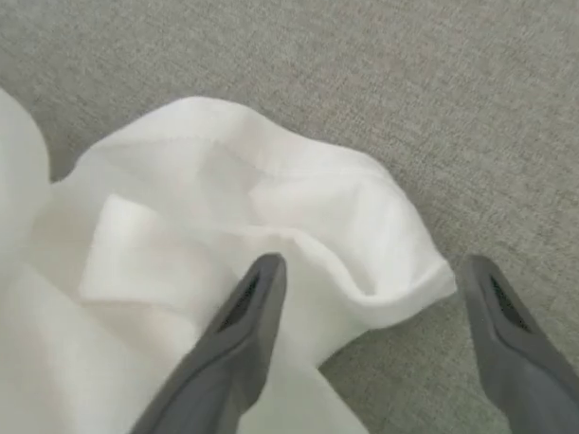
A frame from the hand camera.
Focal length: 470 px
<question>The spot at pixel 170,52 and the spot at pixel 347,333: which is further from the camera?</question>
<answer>The spot at pixel 170,52</answer>
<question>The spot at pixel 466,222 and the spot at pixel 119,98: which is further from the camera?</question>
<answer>The spot at pixel 119,98</answer>
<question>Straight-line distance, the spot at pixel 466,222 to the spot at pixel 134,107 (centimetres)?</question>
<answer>11.5 centimeters</answer>
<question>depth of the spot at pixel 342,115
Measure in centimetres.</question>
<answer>15.1 centimeters</answer>
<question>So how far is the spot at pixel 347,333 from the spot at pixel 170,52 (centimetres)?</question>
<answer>11.7 centimeters</answer>
